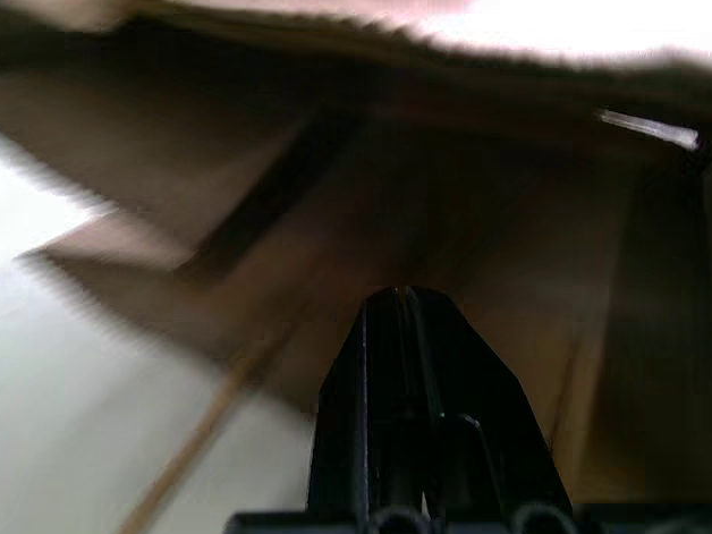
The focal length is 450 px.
the surface at (232, 279) vs the surface at (400, 379) depth delta - 0.063 m
the surface at (392, 298) depth estimate - 0.085 m
farther from camera (the surface at (414, 316) vs the surface at (279, 226)) - The surface at (279, 226)
the surface at (440, 311) distance from viewpoint - 0.080 m
range to the surface at (391, 388) - 0.067 m
the surface at (414, 316) to the surface at (392, 298) dist - 0.008 m
Euclidean the surface at (391, 388)–the surface at (400, 379) - 0.002 m
